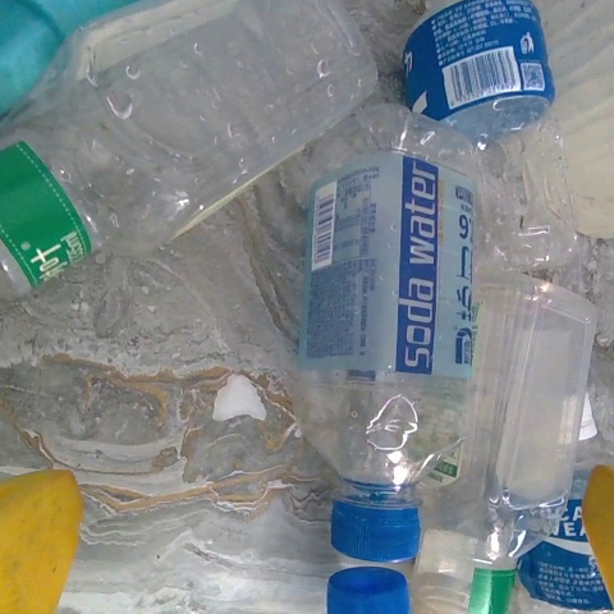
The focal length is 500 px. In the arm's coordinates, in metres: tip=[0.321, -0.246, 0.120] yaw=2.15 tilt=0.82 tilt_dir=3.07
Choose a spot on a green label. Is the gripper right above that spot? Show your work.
Green label: pixel (10, 186)
Going straight down, the gripper lands at: (173, 450)
Gap right in the image: about -0.056 m
Gap up in the image: about 0.068 m
Image right, in the arm's axes = (cos(yaw), sin(yaw)) = (cos(2.15), sin(2.15)) = (-0.547, 0.837)
Image up, in the arm's axes = (-sin(yaw), cos(yaw)) = (-0.837, -0.547)
Move = gap right * image right + gap up * image up = -0.056 * (-0.547, 0.837) + 0.068 * (-0.837, -0.547) = (-0.026, -0.084) m
Goal = tip + move = (0.321, -0.246) + (-0.026, -0.084) = (0.295, -0.330) m
Length of the move = sqrt((-0.026)^2 + (-0.084)^2) = 0.088 m
Lined up (within 0.02 m)? 0.088 >= 0.02, so no
